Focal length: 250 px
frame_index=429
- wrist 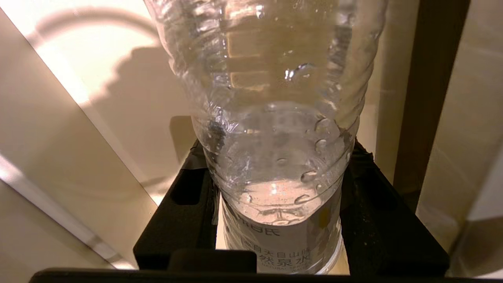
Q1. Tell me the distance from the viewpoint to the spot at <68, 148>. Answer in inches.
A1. 6.3

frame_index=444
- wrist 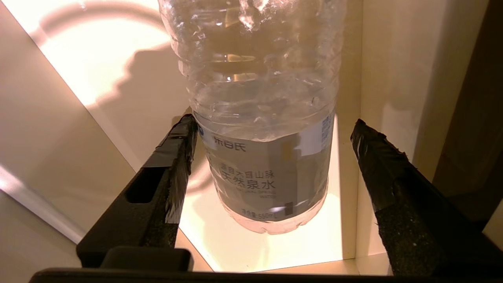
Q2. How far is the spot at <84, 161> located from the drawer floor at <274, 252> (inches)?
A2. 8.8

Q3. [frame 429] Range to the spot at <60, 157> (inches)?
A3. 6.1

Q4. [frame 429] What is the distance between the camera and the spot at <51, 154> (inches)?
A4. 5.8

